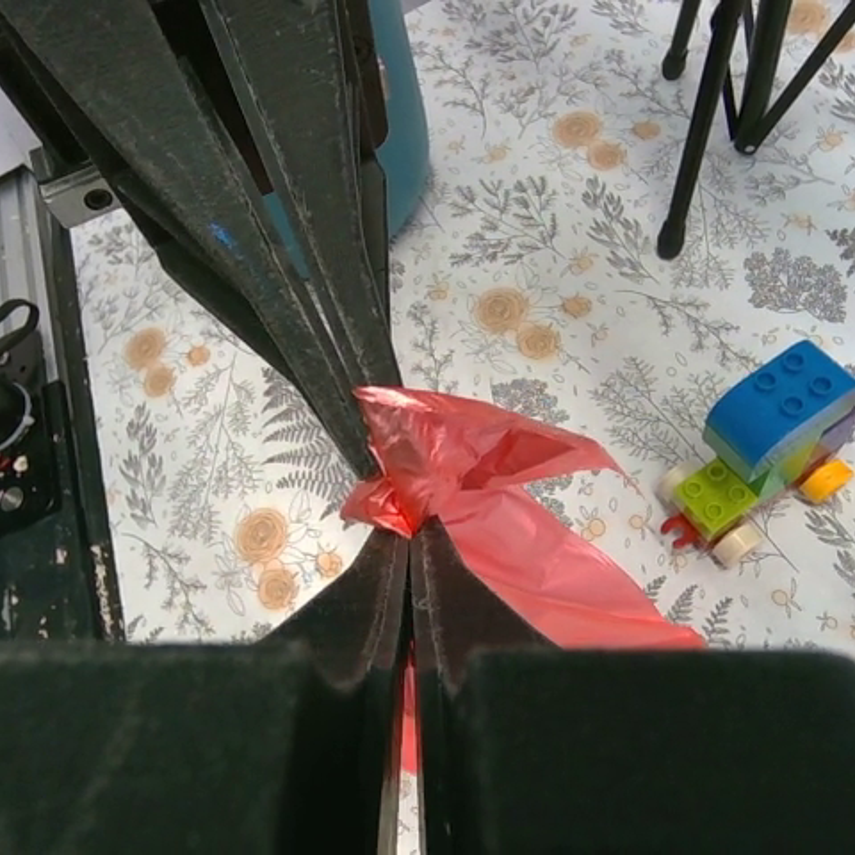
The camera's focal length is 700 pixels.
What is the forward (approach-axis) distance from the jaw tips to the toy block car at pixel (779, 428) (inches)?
4.7in
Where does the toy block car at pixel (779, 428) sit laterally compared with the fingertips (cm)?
16.1cm right
